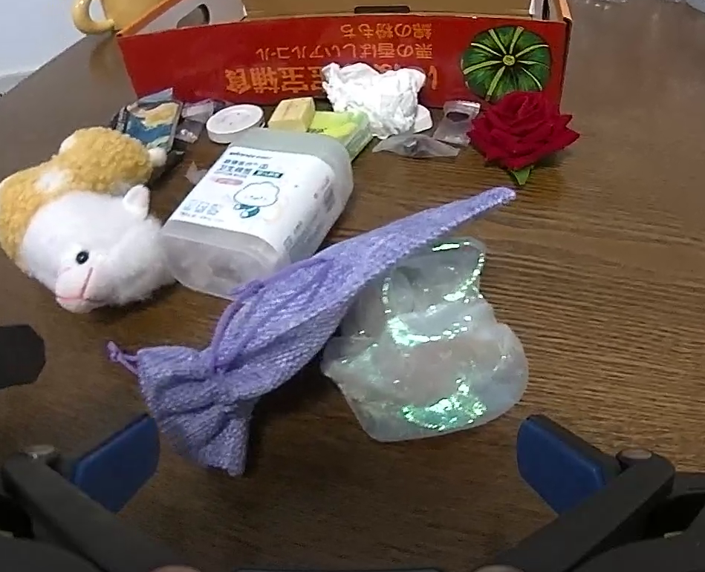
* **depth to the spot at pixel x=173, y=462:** 20.3 centimetres
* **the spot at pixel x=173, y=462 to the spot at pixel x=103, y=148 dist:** 18.5 centimetres
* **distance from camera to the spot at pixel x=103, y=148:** 28.6 centimetres
